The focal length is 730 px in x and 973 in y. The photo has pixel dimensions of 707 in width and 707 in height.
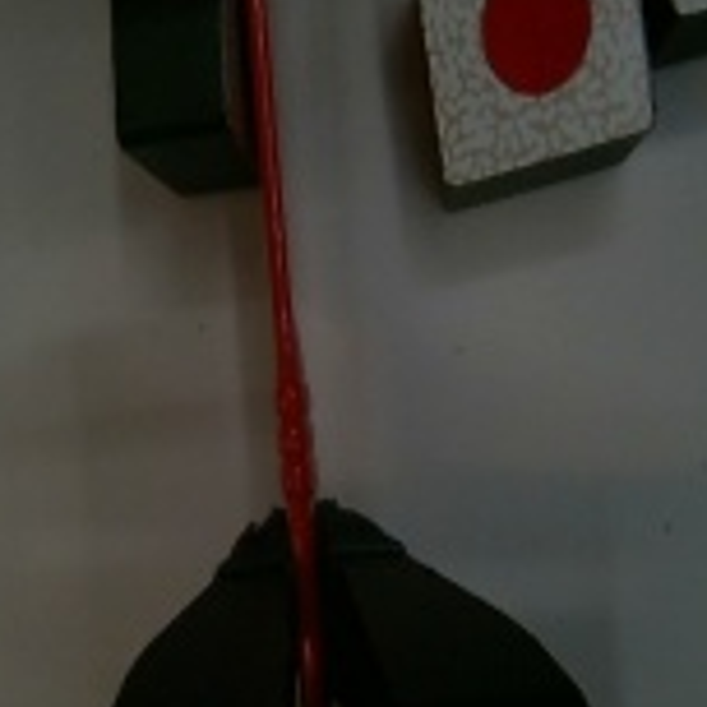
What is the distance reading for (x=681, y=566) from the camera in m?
0.139

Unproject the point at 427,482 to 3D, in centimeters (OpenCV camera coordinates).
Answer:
(1.4, 1.9, 14.4)

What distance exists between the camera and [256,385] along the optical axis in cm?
14.9

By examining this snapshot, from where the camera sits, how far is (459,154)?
0.396 ft

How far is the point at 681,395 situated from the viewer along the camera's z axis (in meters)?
0.140

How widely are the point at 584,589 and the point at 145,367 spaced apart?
9.5cm

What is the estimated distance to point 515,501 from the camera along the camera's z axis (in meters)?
0.142

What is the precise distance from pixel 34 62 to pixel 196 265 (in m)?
0.052

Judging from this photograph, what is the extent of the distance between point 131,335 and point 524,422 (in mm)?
82

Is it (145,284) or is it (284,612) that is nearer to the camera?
(284,612)

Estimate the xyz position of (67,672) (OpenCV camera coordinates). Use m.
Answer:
(-0.064, 0.053, 0.151)

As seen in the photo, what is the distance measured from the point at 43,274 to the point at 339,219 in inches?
2.64

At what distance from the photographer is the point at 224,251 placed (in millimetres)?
150

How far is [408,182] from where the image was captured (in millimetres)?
146

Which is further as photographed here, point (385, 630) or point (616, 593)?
point (616, 593)

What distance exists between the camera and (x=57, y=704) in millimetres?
151

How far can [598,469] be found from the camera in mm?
141

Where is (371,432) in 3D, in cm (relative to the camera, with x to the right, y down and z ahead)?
(0.3, 1.2, 14.5)

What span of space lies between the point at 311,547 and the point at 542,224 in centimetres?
6.5

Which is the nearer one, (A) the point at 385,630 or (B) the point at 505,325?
(A) the point at 385,630
